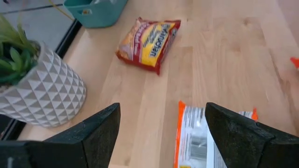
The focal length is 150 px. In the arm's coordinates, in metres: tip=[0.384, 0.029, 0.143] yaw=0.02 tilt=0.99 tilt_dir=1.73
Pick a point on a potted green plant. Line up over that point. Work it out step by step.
Potted green plant: pixel (38, 88)
Spot straight below the gripper: (177, 150)
Error right in the image ≈ -0.191 m
Error up in the image ≈ 0.078 m
Image right, in the arm's axes = (cos(yaw), sin(yaw)) = (cos(0.02), sin(0.02)) = (1.000, 0.020)
Image up, in the arm's axes = (-sin(yaw), cos(yaw)) = (-0.020, 1.000)
Move = error right · image right + error up · image up = -0.191 · (1.000, 0.020) + 0.078 · (-0.020, 1.000) = (-0.193, 0.074) m
New position = tip + move = (0.384, 0.029) + (-0.193, 0.074) = (0.191, 0.103) m
Distance to move = √((-0.193)² + 0.074²) = 0.207 m
Lined up to begin with (within 0.02 m)? 0.207 ≥ 0.02, so no
